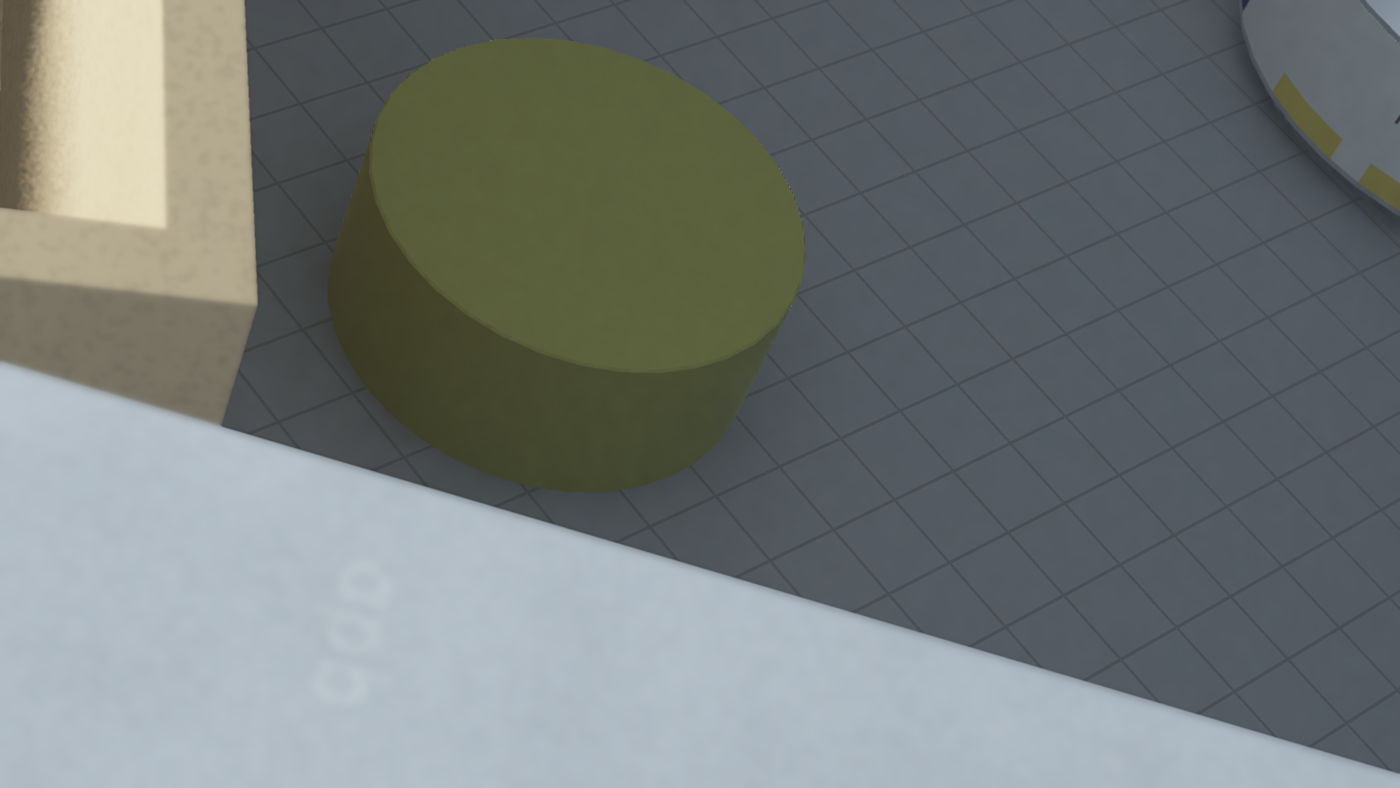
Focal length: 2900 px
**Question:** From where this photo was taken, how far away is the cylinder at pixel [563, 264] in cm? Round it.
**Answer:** Roughly 37 centimetres

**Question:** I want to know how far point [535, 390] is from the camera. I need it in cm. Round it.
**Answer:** Roughly 37 centimetres

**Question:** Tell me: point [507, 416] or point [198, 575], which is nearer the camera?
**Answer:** Point [198, 575]

